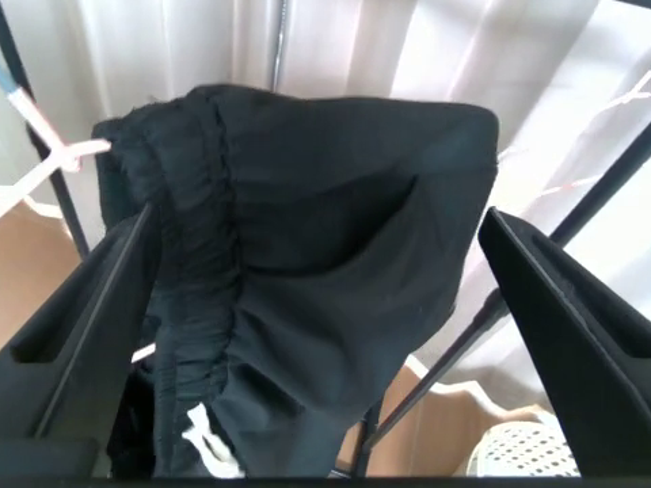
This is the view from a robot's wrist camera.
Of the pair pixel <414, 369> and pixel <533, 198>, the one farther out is pixel <414, 369>.
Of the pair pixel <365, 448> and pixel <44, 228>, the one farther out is pixel <44, 228>.
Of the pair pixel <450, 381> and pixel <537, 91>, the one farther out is pixel <450, 381>.
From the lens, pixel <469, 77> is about 65 cm away.
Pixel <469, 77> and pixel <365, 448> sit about 106 cm from each other.
